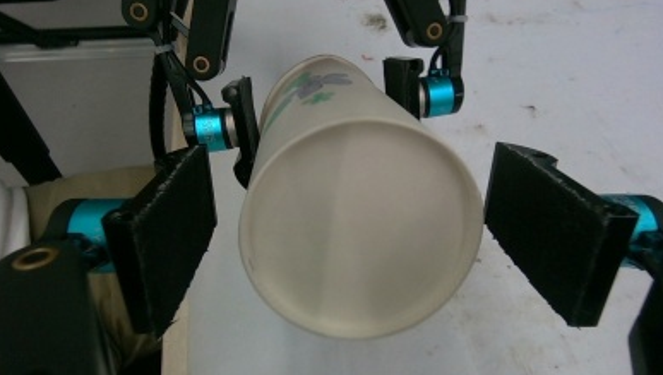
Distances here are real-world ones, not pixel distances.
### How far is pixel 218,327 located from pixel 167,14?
Best guess: 150 mm.

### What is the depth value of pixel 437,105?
Its depth is about 133 mm.

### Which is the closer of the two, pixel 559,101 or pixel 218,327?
I'd say pixel 218,327.

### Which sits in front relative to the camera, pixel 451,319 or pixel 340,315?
Pixel 340,315, by the look of it.

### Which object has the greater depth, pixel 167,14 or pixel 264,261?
Pixel 167,14 is deeper.

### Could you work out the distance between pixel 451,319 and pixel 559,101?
Roughly 206 mm in a straight line.

